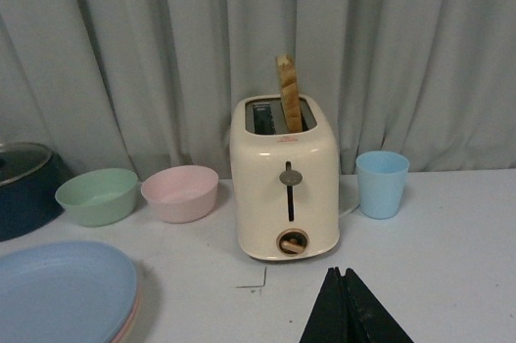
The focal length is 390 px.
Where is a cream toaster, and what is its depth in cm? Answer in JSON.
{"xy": [285, 173], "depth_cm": 42.3}
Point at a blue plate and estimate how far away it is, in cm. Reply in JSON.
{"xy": [59, 300], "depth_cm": 44.4}
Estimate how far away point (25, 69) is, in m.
0.553
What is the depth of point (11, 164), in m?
0.562
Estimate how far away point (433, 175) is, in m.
0.709
